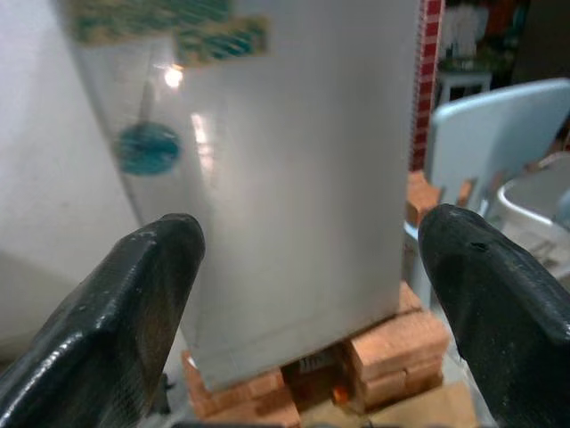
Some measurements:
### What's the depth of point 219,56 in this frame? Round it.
43 cm.

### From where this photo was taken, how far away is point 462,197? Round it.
88 cm.

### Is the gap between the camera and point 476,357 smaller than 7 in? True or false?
True.

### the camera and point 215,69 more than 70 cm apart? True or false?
False.

